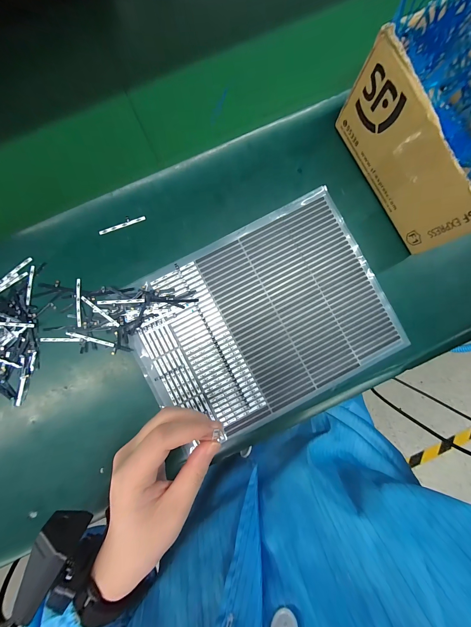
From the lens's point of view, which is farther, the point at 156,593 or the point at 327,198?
the point at 327,198

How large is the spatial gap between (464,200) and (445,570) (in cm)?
28.3

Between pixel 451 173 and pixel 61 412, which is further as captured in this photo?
pixel 61 412

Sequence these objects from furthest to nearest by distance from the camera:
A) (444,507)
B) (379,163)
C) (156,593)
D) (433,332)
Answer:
1. (433,332)
2. (379,163)
3. (156,593)
4. (444,507)

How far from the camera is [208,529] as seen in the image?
0.22 meters

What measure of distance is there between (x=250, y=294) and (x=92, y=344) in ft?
0.68

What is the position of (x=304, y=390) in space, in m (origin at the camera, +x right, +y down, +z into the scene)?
(0.085, 0.096, 0.293)

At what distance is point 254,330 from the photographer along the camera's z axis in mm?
297

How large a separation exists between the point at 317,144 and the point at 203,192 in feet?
0.53

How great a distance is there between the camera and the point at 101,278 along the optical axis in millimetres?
295

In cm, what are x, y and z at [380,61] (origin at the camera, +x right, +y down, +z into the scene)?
(13.7, -23.8, 22.3)

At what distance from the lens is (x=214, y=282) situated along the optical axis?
29.9 centimetres

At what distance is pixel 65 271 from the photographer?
0.29 m

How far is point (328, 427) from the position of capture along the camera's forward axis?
0.942 feet

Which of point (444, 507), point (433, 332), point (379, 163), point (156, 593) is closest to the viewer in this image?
point (444, 507)

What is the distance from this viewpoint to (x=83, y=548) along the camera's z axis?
191 mm

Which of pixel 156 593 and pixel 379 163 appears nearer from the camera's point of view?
pixel 156 593

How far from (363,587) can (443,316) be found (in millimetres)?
299

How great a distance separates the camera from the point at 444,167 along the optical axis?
0.715ft

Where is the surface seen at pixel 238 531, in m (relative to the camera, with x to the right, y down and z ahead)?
(0.003, 0.193, 0.208)

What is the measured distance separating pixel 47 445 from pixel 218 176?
401mm

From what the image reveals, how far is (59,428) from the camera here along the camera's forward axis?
293mm

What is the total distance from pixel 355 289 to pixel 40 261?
401 mm
